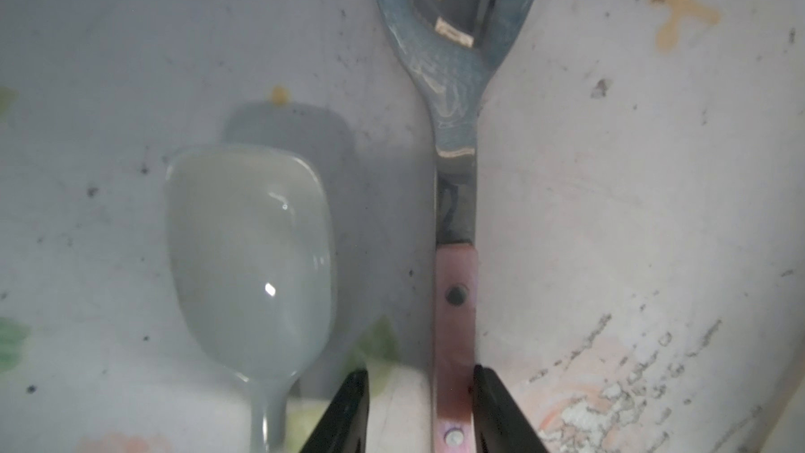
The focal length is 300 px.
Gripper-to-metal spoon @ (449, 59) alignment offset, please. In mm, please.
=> 7 to the right, 83 up
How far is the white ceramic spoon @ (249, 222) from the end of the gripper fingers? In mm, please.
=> 66
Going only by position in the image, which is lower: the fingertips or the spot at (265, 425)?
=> the spot at (265, 425)
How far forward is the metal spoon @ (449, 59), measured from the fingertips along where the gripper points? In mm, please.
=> 21
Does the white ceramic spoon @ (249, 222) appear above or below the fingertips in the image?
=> above
